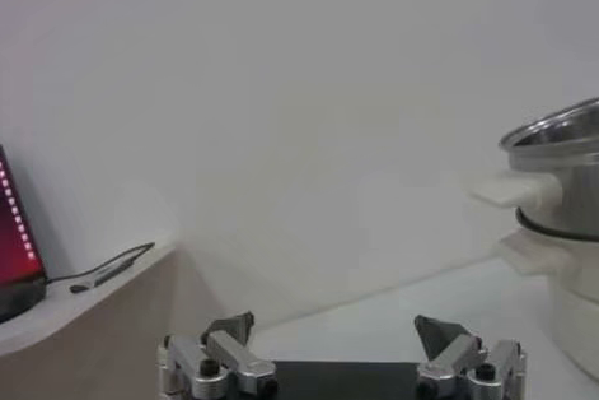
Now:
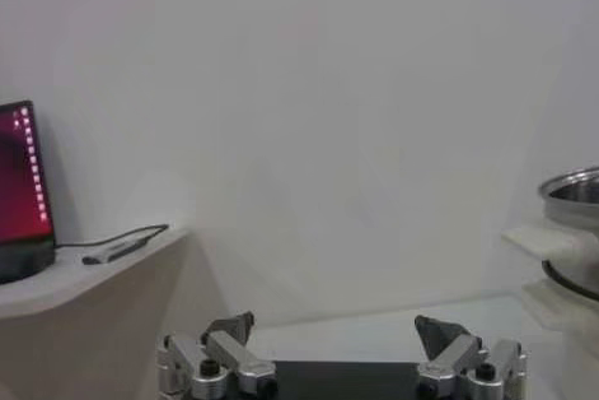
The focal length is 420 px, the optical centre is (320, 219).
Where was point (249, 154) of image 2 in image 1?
[223, 160]
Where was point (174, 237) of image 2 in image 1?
[162, 253]
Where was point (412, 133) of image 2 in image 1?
[378, 112]
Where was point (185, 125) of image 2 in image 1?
[154, 142]
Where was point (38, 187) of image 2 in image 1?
[21, 228]
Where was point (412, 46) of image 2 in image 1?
[363, 26]
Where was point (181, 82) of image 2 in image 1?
[143, 100]
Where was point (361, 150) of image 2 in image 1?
[331, 138]
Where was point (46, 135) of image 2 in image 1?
[21, 175]
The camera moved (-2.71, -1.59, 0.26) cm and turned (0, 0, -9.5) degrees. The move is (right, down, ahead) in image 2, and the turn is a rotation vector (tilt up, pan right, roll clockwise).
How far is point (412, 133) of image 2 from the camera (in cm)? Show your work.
In image 1: (378, 112)
Lens distortion: small
With the camera's turn undone = (378, 112) rotated by (0, 0, 9.5) degrees = (395, 123)
Disparity in x = 395 - 412 = -17 px
Pixels from centre = 395 - 320 = 75 px
Depth = (focal length * move right - pixels from centre * move ahead) / disparity = (420 * (-2.71) - 75 * 0.26) / (-17) = (-1138.2 - 19.5) / (-17) = -1157.7 / (-17) = 68.1 cm
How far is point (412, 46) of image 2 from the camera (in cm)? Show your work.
In image 1: (363, 26)
Lens distortion: small
With the camera's turn undone = (363, 26) rotated by (0, 0, 9.5) degrees = (394, 36)
Disparity in x = 394 - 412 = -18 px
Pixels from centre = 394 - 320 = 74 px
Depth = (focal length * move right - pixels from centre * move ahead) / disparity = (420 * (-2.71) - 74 * 0.26) / (-18) = (-1138.2 - 19.24) / (-18) = -1157.44 / (-18) = 64.3 cm
